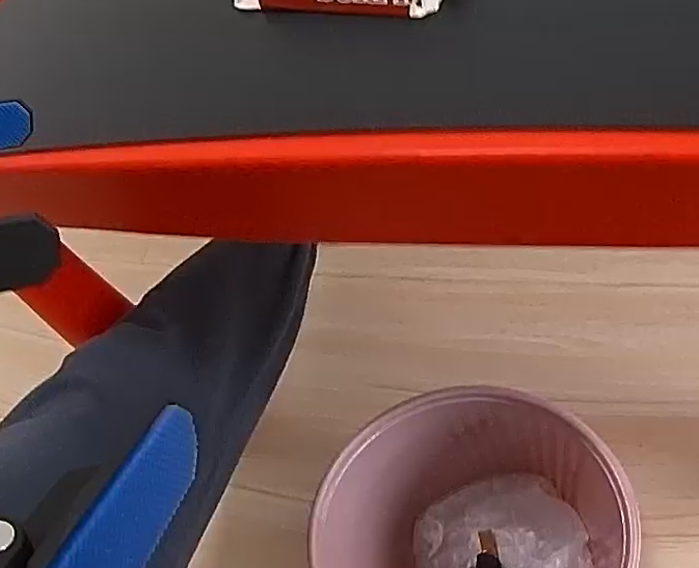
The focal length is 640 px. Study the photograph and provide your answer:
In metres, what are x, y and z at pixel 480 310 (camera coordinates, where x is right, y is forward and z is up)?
(0.142, 0.687, -0.030)

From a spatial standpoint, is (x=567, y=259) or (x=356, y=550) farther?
(x=567, y=259)

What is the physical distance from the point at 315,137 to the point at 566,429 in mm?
281

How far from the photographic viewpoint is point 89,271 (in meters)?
0.509

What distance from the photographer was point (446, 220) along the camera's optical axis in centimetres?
20.3

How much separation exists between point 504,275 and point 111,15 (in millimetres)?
518

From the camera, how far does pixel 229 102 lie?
0.225 metres

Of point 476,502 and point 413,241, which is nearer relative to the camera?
point 413,241

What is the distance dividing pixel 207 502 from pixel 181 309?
14.4 centimetres

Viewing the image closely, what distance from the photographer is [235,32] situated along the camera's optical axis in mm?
249

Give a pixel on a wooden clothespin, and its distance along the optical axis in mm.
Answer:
(484, 542), 524 mm

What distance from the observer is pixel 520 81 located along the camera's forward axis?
186 mm

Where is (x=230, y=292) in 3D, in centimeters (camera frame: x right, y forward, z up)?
(-9.6, 50.6, -0.7)

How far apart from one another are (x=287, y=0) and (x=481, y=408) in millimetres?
301

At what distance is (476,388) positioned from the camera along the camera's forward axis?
41.9 centimetres

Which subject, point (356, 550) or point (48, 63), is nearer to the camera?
point (48, 63)

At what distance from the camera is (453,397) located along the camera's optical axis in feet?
1.382

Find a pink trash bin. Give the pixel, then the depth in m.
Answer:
(341,548), 0.422 m

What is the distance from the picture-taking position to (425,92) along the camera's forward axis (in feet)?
0.642
